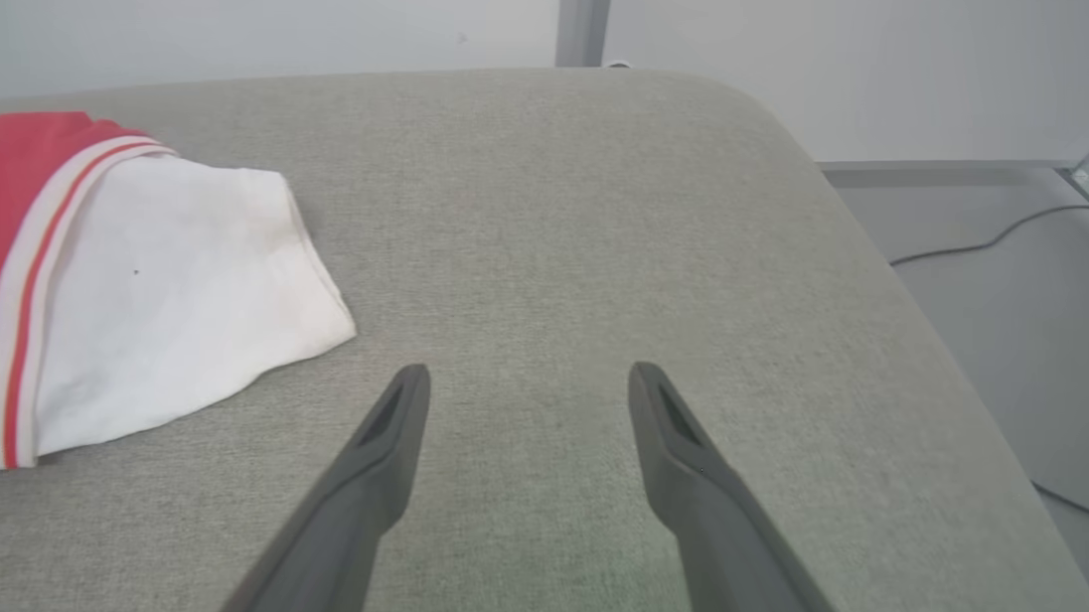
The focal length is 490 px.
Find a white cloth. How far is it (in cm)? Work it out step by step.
Pixel: (197, 297)
Opposite edges: (101, 181), (203, 405)
Size in the image = sqrt((203 - 101)^2 + (405 - 181)^2) = 246 px
Physical size ≈ 10.2 cm
Depth = focal length * physical size / size in the image = 490 * 10.2 / 246 = 20.3 cm
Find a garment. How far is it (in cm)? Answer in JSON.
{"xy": [108, 282], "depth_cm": 18.9}
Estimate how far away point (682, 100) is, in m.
0.384
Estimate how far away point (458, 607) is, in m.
0.165
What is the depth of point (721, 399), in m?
0.214
